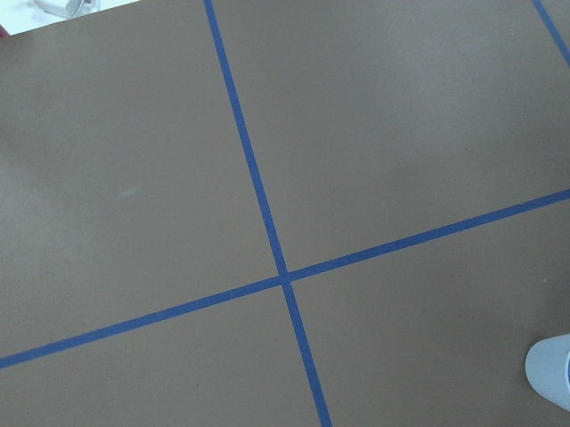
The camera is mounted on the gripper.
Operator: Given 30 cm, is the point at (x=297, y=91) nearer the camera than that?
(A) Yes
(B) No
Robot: B
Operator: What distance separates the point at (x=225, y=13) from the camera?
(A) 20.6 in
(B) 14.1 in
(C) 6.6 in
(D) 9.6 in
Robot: A
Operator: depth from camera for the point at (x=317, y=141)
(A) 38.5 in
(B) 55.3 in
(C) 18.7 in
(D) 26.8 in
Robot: C
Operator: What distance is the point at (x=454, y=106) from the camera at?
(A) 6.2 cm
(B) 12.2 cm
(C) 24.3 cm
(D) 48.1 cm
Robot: D
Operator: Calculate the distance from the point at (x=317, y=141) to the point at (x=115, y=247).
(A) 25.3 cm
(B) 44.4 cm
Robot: A
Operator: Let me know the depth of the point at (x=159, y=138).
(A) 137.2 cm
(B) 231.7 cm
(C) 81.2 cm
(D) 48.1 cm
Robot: D
